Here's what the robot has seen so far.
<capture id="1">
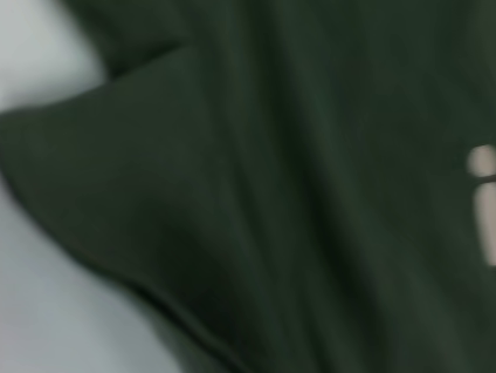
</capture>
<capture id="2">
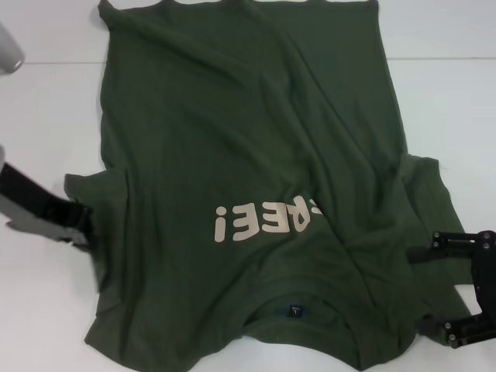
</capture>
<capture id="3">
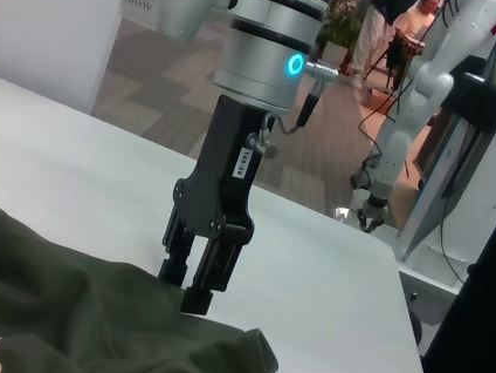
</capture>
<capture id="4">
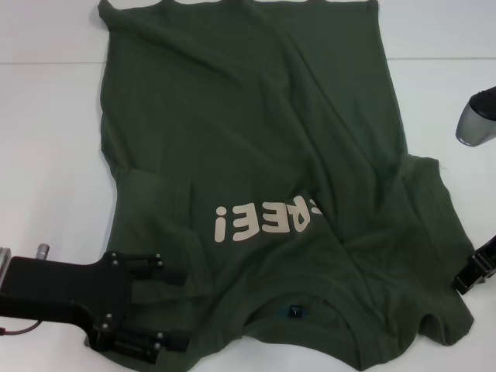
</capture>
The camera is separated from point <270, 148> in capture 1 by eleven inches.
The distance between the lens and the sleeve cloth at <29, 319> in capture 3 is sixteen inches.
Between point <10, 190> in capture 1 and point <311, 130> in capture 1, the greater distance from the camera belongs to point <311, 130> in capture 1.
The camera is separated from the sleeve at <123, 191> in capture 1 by ten inches.
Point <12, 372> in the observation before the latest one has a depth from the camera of thirteen inches.
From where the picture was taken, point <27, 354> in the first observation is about nine inches away.
